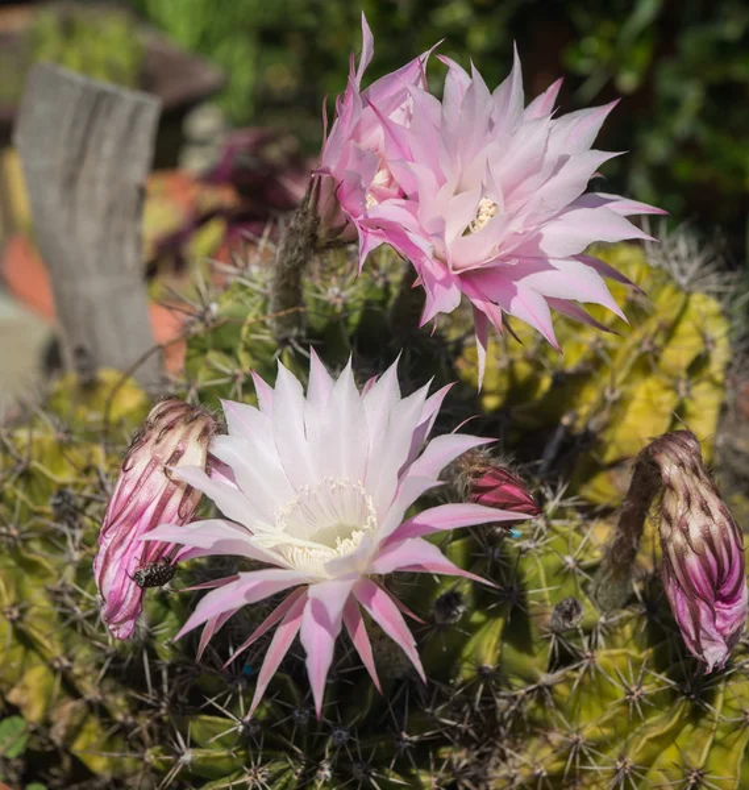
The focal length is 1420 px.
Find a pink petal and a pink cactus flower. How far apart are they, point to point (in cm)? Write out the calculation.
Pink petal: pixel (323, 631), depth ≈ 36.2 cm
Pink cactus flower: pixel (324, 514), depth ≈ 41.1 cm
Gap across the image ≈ 2.6 cm
Depth gap = 41.1 - 36.2 = 4.9 cm
Total distance = √(gap across the image² + depth gap²) = √(2.6² + 4.9²) = 5.5 cm
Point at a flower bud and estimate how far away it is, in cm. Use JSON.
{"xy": [149, 510], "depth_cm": 38.8}
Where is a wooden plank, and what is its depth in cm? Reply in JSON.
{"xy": [91, 212], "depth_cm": 70.1}
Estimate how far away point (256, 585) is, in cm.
36.8
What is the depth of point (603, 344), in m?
0.556
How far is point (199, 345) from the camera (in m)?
0.523
